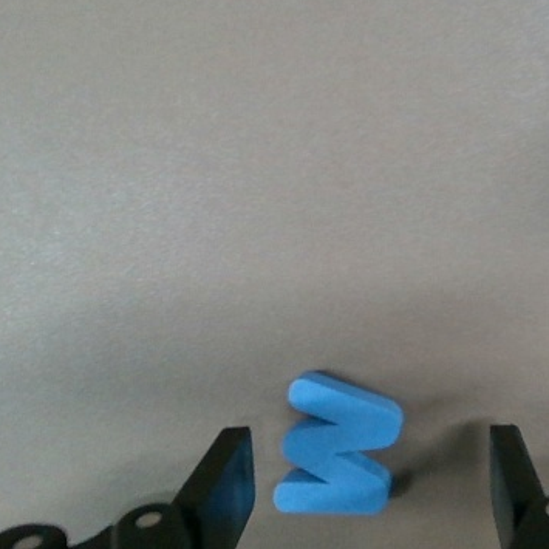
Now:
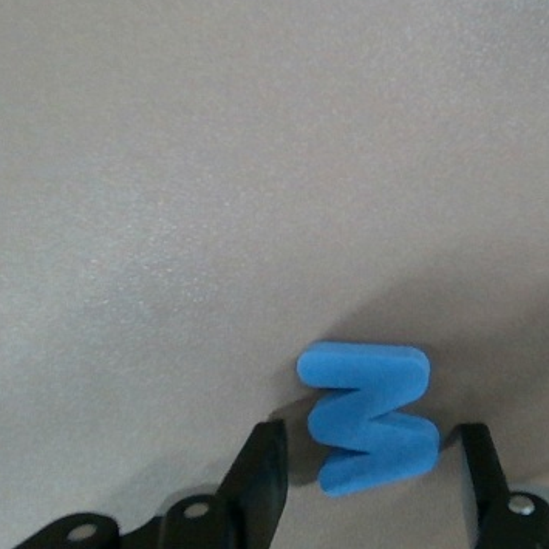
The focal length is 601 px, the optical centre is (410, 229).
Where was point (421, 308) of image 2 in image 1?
[409, 368]
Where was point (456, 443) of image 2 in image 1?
[404, 495]
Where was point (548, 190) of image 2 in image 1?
[547, 301]
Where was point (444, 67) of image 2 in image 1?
[491, 172]
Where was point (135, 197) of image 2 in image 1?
[193, 198]
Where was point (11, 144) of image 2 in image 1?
[101, 120]
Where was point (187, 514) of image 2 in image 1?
on the gripper
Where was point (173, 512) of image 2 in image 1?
on the gripper
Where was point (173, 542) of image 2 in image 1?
on the gripper
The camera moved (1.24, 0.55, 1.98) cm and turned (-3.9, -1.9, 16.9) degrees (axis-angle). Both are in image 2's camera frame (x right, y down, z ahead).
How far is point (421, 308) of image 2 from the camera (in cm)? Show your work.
Match in image 1: (409, 368)
Lens distortion: small
Without the rotation = (409, 368) rotated by (3.9, 1.9, -16.9) degrees = (463, 318)
Shift in x = 463 - 421 = 42 px
Pixels from centre = 463 - 410 = 53 px
Depth = (focal length × move right - pixels from centre × move ahead) / shift = (601 × 1.24 - 53 × 1.98) / 42 = (745.24 - 104.94) / 42 = 640.3 / 42 = 15.2 cm
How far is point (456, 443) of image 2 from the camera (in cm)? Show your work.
Match in image 1: (404, 495)
Lens distortion: small
Without the rotation = (404, 495) rotated by (3.9, 1.9, -16.9) degrees = (493, 436)
Shift in x = 493 - 456 = 37 px
Pixels from centre = 493 - 410 = 83 px
Depth = (focal length × move right - pixels from centre × move ahead) / shift = (601 × 1.24 - 83 × 1.98) / 37 = (745.24 - 164.34) / 37 = 580.9 / 37 = 15.7 cm
